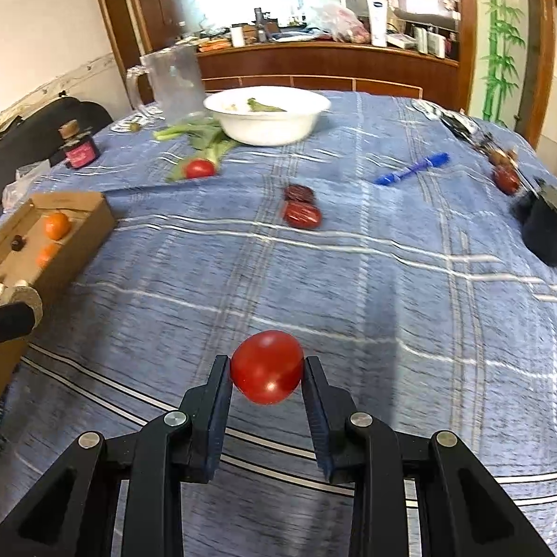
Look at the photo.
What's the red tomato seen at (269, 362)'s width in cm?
3.1
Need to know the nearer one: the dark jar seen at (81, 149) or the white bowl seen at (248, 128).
white bowl
